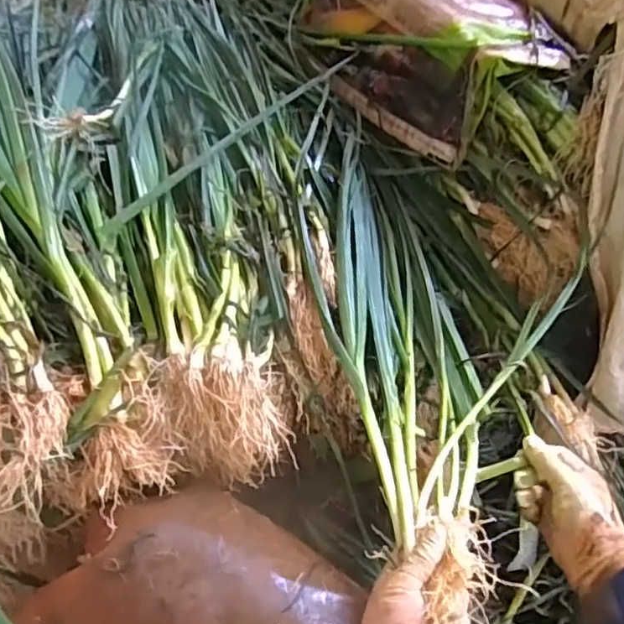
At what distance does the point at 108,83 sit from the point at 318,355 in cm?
41.6

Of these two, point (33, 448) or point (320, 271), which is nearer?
point (33, 448)

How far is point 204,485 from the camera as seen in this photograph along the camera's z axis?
0.562 metres

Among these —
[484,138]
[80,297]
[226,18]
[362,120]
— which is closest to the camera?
[80,297]

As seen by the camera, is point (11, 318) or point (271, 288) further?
point (271, 288)

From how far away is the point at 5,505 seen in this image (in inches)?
19.34

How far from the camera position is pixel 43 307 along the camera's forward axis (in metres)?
0.570

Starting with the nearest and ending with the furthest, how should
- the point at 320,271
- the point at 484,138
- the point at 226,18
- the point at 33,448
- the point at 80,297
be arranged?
the point at 33,448 → the point at 80,297 → the point at 320,271 → the point at 484,138 → the point at 226,18

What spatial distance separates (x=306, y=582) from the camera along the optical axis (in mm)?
484

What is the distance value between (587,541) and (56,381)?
0.462m

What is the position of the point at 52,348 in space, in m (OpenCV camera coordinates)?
(-0.227, 0.034, 0.553)

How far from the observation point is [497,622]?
658mm

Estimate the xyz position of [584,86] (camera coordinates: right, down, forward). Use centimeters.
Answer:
(29.9, -24.5, 67.7)

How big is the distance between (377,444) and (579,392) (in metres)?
0.319

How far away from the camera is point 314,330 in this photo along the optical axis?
59.3 cm

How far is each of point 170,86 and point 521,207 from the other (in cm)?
42.5

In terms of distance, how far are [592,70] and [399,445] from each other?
463 millimetres

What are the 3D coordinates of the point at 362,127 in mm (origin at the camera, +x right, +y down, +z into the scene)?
(68, -237, 817)

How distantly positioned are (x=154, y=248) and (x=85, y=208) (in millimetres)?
89

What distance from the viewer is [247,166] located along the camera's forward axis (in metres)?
0.687

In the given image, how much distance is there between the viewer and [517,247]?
705mm

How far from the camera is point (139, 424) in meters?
0.528

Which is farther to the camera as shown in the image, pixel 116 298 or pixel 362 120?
pixel 362 120
